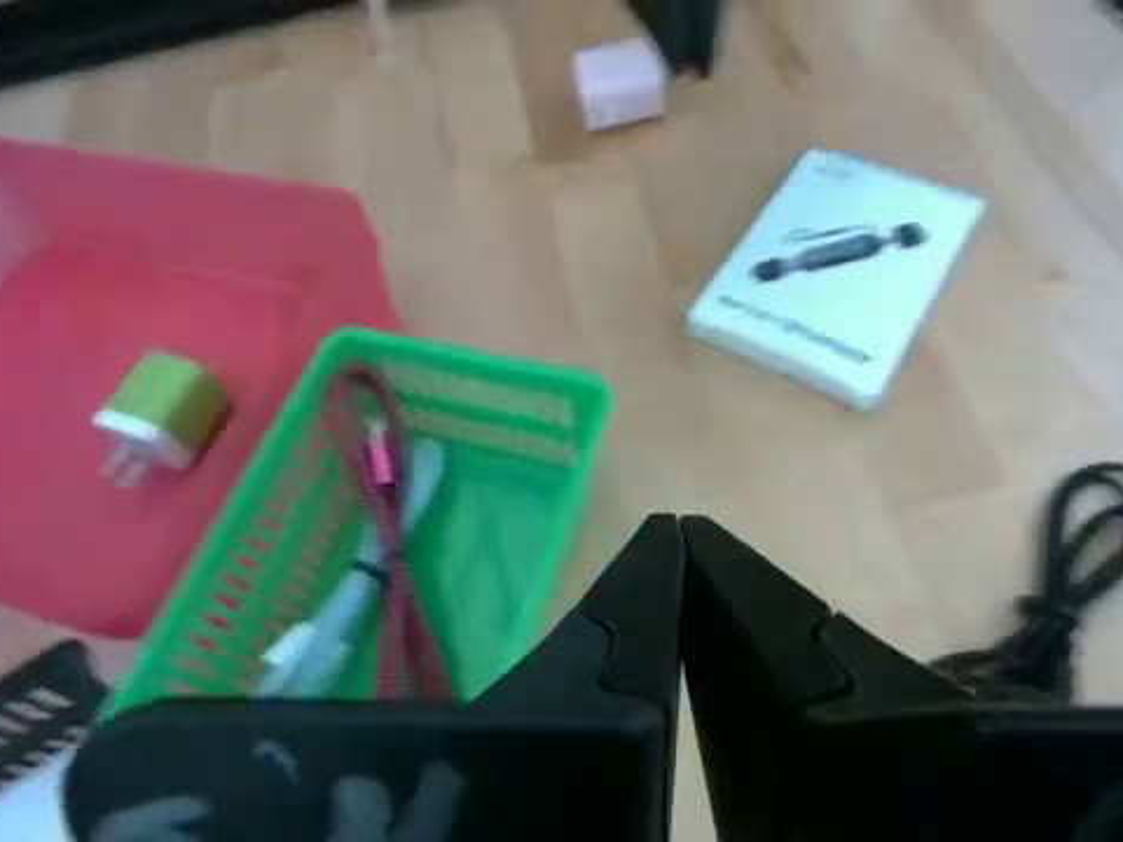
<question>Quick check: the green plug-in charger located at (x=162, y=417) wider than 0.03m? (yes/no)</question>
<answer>yes</answer>
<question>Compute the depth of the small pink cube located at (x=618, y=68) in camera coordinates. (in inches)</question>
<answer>15.5in</answer>
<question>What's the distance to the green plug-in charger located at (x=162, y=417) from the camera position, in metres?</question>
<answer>0.306m</answer>
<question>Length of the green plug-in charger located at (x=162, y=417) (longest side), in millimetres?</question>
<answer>62mm</answer>
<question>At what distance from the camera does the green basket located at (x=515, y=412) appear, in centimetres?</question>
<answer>28.5cm</answer>
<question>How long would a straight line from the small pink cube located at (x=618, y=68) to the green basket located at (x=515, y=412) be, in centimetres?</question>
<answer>21.4cm</answer>
